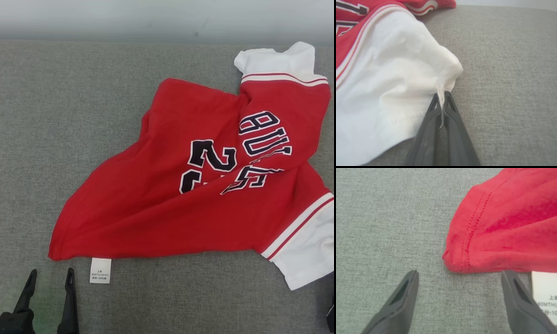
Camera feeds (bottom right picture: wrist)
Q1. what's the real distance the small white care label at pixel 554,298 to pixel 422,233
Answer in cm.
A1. 10.2 cm

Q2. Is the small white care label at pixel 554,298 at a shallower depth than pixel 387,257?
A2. Yep

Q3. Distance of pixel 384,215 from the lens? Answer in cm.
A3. 17.1 cm

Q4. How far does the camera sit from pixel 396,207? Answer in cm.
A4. 17.7 cm

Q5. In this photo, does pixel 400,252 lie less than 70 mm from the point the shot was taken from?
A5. Nope

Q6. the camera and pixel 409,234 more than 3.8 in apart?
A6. Yep

